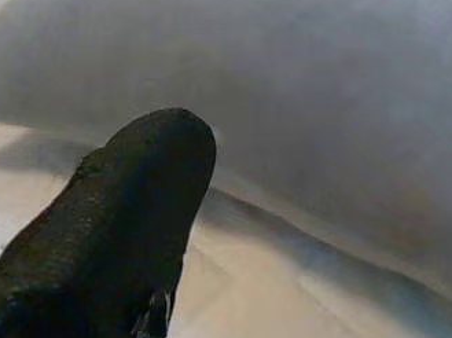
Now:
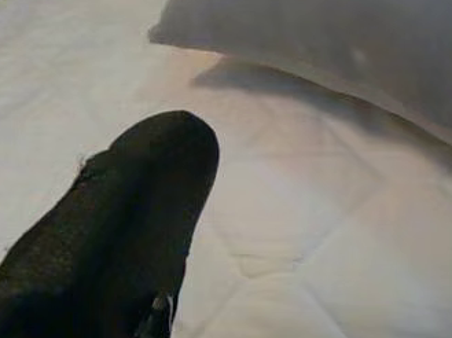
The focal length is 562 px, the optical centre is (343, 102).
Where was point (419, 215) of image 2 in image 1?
[270, 320]
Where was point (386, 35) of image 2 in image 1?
[251, 111]
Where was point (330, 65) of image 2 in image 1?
hidden
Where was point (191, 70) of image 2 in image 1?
out of view
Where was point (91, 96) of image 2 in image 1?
out of view
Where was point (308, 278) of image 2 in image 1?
out of view
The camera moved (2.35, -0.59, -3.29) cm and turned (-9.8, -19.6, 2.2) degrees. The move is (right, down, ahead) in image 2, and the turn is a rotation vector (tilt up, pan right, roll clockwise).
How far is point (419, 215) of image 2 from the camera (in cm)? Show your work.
In image 1: (270, 320)
Lens distortion: small
Corrected for the turn = (270, 320) rotated by (9.8, 19.6, -2.2) degrees = (470, 216)
Disparity in x = 470 - 419 = 51 px
Pixels from centre = 470 - 343 = 127 px
Depth = (focal length * move right - pixels from centre * move ahead) / disparity = (562 * 2.35 - 127 * (-3.29)) / 51 = (1320.7 - (-417.83)) / 51 = 1738.53 / 51 = 34.1 cm
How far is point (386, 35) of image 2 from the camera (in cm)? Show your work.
In image 1: (251, 111)
Lens distortion: small
Corrected for the turn = (251, 111) rotated by (9.8, 19.6, -2.2) degrees = (444, 13)
Disparity in x = 444 - 386 = 58 px
Pixels from centre = 444 - 343 = 101 px
Depth = (focal length * move right - pixels from centre * move ahead) / disparity = (562 * 2.35 - 101 * (-3.29)) / 58 = (1320.7 - (-332.29)) / 58 = 1652.99 / 58 = 28.5 cm
